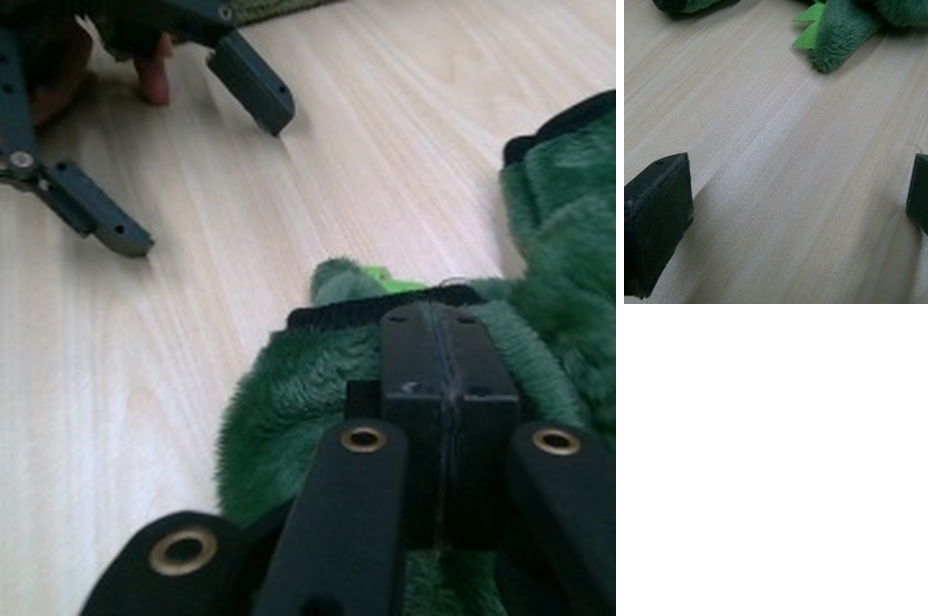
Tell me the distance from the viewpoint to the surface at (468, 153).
Around 9.0 in
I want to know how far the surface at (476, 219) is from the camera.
Around 8.2 in
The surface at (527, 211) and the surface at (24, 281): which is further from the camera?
The surface at (24, 281)
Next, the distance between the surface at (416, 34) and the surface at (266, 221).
Around 5.5 in
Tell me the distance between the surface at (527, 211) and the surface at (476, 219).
Around 1.1 in
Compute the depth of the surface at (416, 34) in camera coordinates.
Around 11.1 in
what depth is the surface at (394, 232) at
Around 8.3 in
